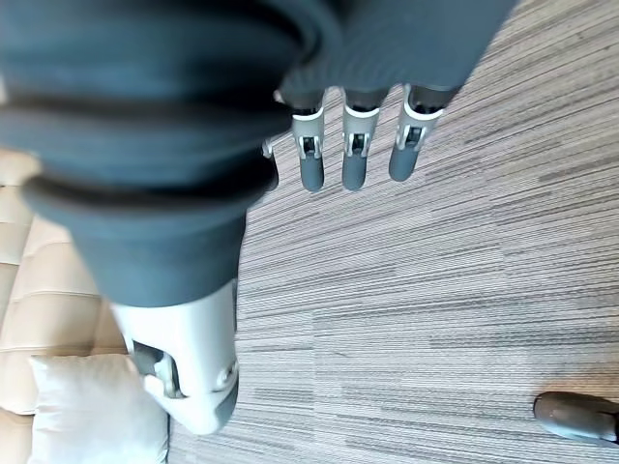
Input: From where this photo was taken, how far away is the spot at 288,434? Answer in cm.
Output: About 74.0 cm
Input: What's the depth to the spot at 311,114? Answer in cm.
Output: About 13.2 cm
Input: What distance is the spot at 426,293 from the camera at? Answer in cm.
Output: About 62.9 cm
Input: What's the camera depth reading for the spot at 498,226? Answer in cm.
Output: About 57.6 cm
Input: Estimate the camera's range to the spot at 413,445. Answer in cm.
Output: About 58.0 cm
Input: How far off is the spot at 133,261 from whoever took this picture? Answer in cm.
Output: About 6.3 cm
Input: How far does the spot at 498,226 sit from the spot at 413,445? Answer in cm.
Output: About 44.4 cm
